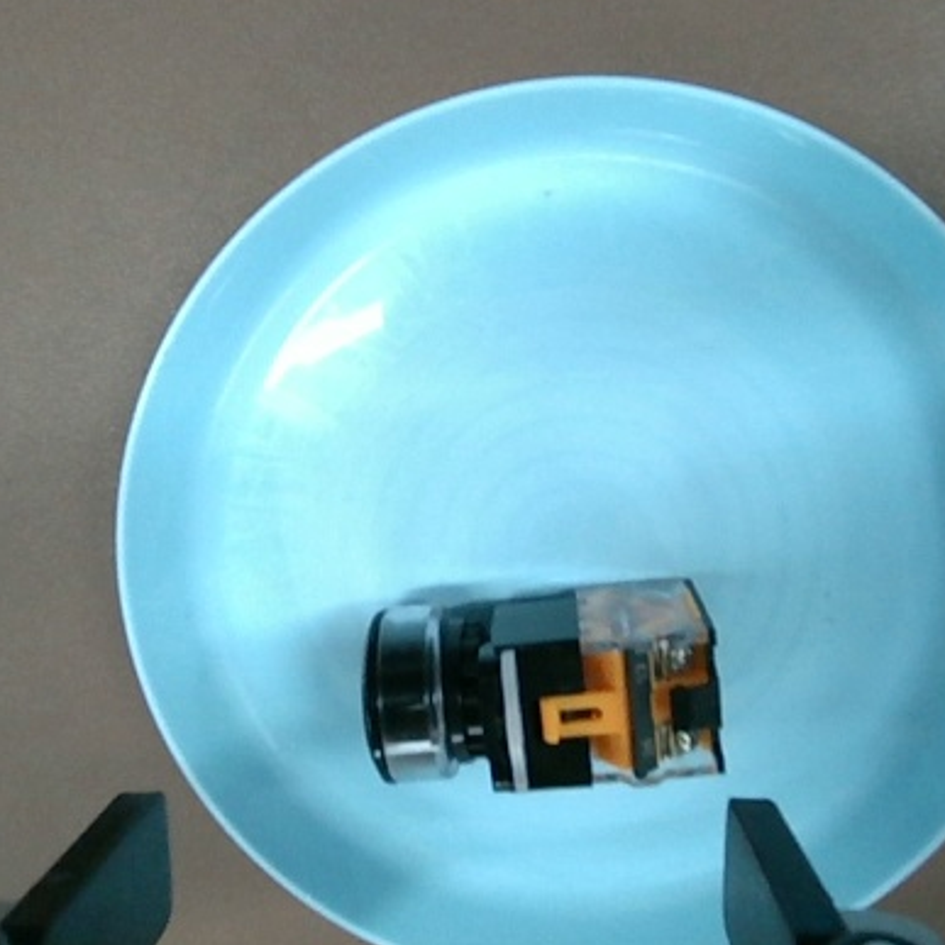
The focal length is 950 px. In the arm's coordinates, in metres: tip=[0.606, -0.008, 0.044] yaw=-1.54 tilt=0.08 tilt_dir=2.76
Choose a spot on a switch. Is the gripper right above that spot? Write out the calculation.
Switch: at (548, 692)
Where the gripper would land: (456, 793)
Gap right in the image: about 0.018 m
Gap up in the image: about 0.022 m
Image right, in the arm's axes = (cos(yaw), sin(yaw)) = (cos(-1.54), sin(-1.54)) = (0.031, -1.000)
Image up, in the arm's axes = (-sin(yaw), cos(yaw)) = (1.000, 0.031)
Move = gap right * image right + gap up * image up = 0.018 * (0.031, -1.000) + 0.022 * (1.000, 0.031) = (0.023, -0.017) m
Target = tip + move = (0.606, -0.008) + (0.023, -0.017) = (0.629, -0.025) m
Length of the move = sqrt(0.023^2 + (-0.017)^2) = 0.029 m
Lined up (within 0.02 m)? 0.029 >= 0.02, so no
